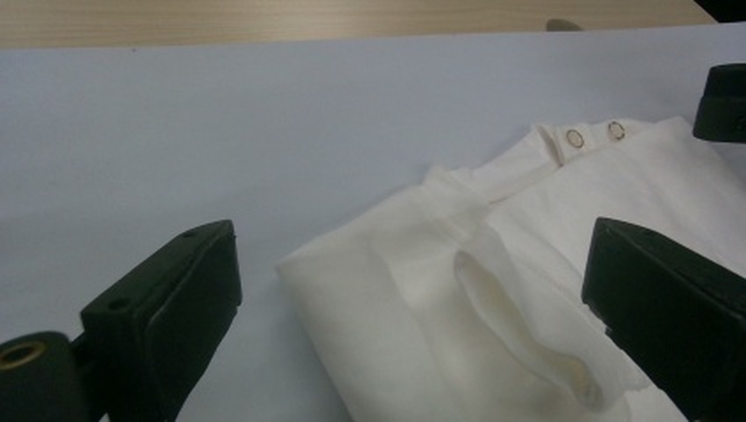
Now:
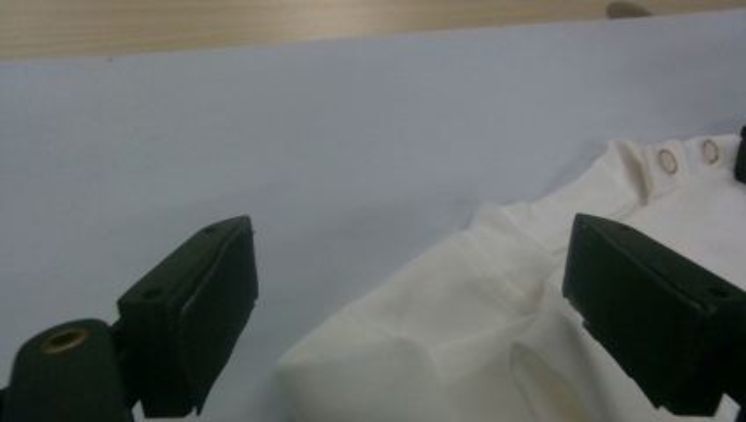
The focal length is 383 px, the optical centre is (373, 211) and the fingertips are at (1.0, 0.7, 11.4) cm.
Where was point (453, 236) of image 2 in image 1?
[410, 189]
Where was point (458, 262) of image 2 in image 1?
[413, 206]
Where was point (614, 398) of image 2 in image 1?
[530, 289]
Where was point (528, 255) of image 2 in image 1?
[467, 201]
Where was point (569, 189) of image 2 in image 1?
[502, 158]
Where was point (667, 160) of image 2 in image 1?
[574, 138]
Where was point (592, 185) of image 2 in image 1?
[520, 155]
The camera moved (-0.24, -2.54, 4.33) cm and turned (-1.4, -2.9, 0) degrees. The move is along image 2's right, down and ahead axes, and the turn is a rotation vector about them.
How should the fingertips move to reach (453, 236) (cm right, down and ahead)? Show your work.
Match in image 1: (410, 189)
Lens distortion: small
Corrected for the turn = (410, 189) rotated by (1.4, 2.9, 0) degrees = (430, 179)
Disparity in y = 179 − 236 = -57 px
Pixels from centre = 179 − 211 = -32 px
Depth = (focal length × move down − pixels from centre × move ahead) ÷ disparity = (383 × (-2.54) − (-32) × 4.33) ÷ (-57) = (-972.82 − (-138.56)) ÷ (-57) = -834.26 ÷ (-57) = 14.6 cm
Right of the camera = (x − centre x) × depth ÷ focal length = (453 − 373) × 14.6 ÷ 383 = 3.0 cm
Down from the camera = (y − centre y) × depth ÷ focal length = (236 − 211) × 14.6 ÷ 383 = 1.0 cm
From the fingertips = (right, down, depth) − fingertips = (3.0, 1.0, 14.6) − (1.0, 0.7, 11.4) = (2.0, 0.3, 3.2) cm
Would the fingertips close on that exact spot? no
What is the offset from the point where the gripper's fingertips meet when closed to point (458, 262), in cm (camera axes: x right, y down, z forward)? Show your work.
Match in image 1: (413, 206)
Lens distortion: small
Corrected for the turn = (413, 206) rotated by (1.4, 2.9, 0) degrees = (433, 197)
Disparity in y = 197 − 262 = -65 px
Pixels from centre = 197 − 211 = -14 px
Depth = (focal length × move down − pixels from centre × move ahead) ÷ disparity = (383 × (-2.54) − (-14) × 4.33) ÷ (-65) = (-972.82 − (-60.62)) ÷ (-65) = -912.2 ÷ (-65) = 14.0 cm
Right of the camera = (x − centre x) × depth ÷ focal length = (458 − 373) × 14.0 ÷ 383 = 3.1 cm
Down from the camera = (y − centre y) × depth ÷ focal length = (262 − 211) × 14.0 ÷ 383 = 1.9 cm
From the fingertips = (right, down, depth) − fingertips = (3.1, 1.9, 14.0) − (1.0, 0.7, 11.4) = (2.1, 1.2, 2.6) cm
Would the fingertips close on that exact spot? no
